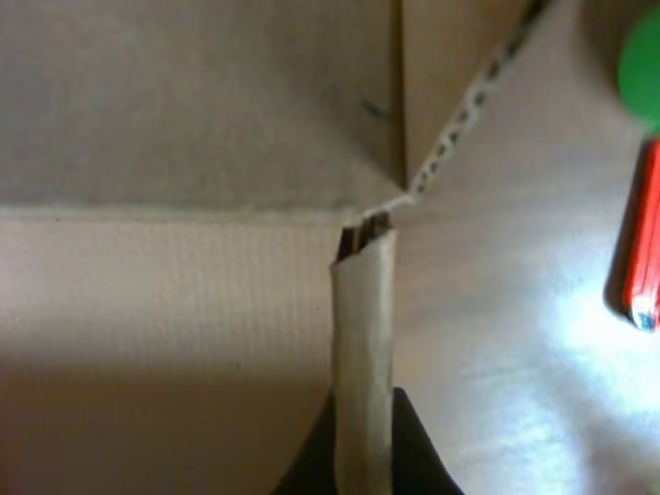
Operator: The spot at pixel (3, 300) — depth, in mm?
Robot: 244 mm.
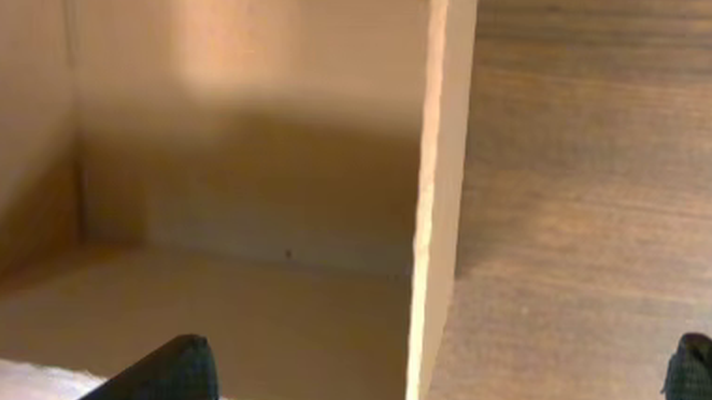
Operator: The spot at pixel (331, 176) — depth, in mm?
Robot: 284 mm.
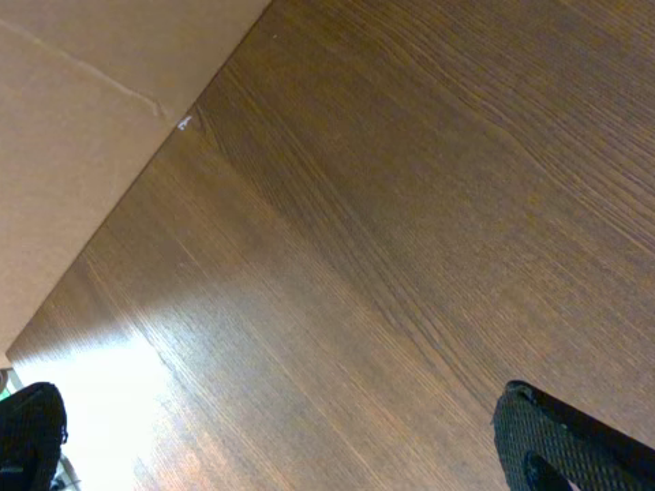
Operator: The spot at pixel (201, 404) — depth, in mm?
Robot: 438 mm.
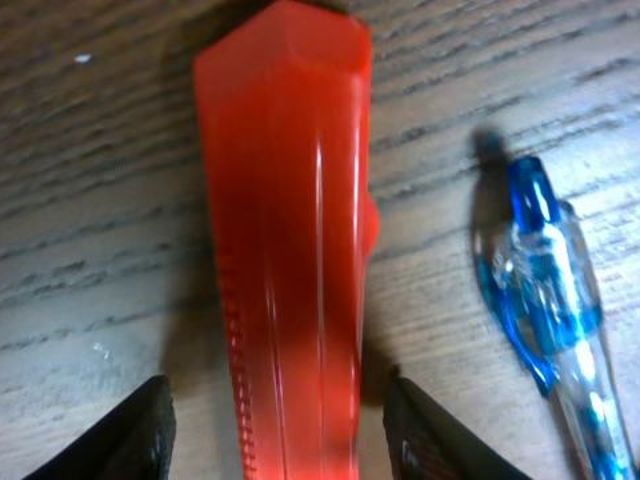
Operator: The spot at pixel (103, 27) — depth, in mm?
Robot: 60 mm.
